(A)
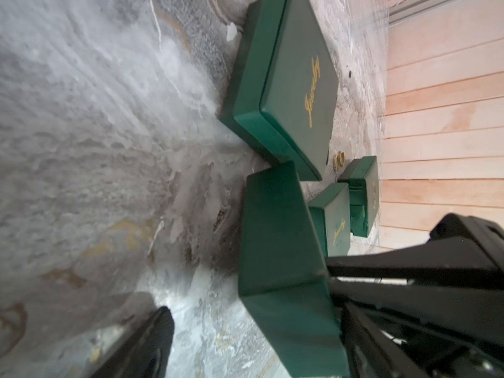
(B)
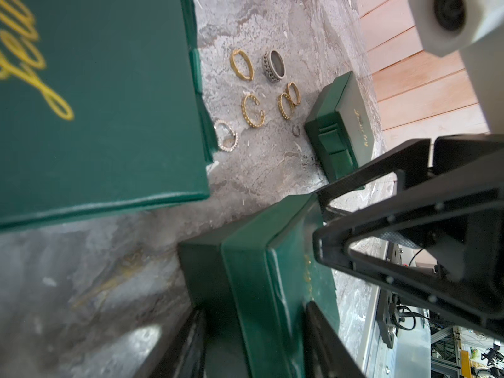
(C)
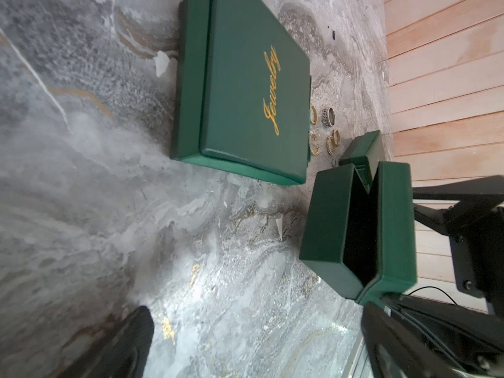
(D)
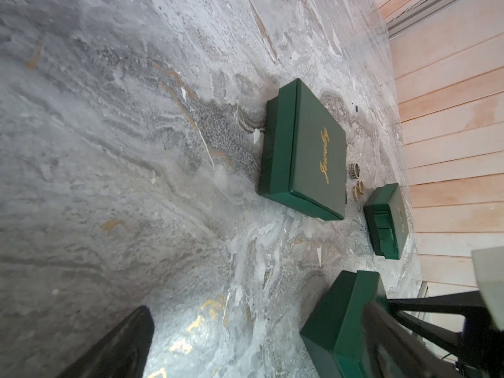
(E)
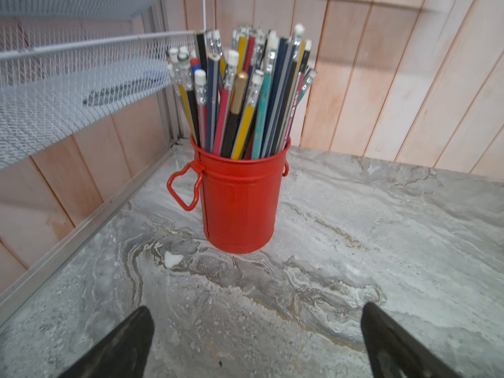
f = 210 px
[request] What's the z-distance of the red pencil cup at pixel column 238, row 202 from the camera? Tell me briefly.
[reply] It's about 19.6 centimeters away.
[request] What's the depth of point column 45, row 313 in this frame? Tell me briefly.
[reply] It's 18.6 centimeters away.
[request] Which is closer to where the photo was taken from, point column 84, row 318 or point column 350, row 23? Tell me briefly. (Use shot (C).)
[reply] The closer one is point column 84, row 318.
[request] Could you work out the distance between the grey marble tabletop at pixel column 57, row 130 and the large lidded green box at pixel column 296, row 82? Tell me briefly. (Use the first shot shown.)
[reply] Looks like 10.8 centimeters.
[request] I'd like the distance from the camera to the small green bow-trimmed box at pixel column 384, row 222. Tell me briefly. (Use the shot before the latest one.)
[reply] Somewhere near 29.1 centimeters.
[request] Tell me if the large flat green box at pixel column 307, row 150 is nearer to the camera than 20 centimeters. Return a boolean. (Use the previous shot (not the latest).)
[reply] true
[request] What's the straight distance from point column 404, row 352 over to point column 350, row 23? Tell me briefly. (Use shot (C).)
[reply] Straight line: 39.8 centimeters.
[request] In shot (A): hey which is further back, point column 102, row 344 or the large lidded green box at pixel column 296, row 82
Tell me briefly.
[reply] The large lidded green box at pixel column 296, row 82 lies farther out.
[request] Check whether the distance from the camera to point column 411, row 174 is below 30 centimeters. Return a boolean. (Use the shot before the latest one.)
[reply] false
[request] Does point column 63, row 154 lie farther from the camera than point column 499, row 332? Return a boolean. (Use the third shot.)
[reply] false
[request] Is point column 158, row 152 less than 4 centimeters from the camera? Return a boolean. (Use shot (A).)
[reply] false
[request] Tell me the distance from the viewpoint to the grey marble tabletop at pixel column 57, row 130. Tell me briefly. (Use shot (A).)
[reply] Roughly 6.9 centimeters from the viewpoint.
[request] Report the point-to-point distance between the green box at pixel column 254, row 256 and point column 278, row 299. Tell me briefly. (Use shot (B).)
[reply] Best guess: 1.6 centimeters.
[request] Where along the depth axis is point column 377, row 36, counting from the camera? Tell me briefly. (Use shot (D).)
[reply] I'd estimate 50.8 centimeters.
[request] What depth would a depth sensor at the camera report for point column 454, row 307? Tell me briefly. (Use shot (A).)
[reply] It's about 8.7 centimeters away.
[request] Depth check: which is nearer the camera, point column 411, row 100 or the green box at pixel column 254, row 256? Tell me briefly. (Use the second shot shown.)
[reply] It looks like the green box at pixel column 254, row 256 is nearer.
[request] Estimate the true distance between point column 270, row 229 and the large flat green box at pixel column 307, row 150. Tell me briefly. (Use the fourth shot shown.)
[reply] roughly 6.4 centimeters
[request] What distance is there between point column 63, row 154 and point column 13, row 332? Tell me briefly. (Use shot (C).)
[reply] The distance is about 5.7 centimeters.
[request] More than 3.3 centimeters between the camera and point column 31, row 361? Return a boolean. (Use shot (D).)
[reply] true
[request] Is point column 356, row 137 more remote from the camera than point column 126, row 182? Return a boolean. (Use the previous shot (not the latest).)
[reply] true
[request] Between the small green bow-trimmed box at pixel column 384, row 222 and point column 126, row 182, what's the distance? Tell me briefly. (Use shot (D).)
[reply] About 31.3 centimeters, straight-line.
